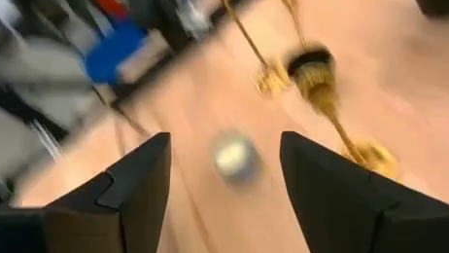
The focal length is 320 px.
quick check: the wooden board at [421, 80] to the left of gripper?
No
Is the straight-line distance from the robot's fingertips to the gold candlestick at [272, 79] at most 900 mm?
Yes
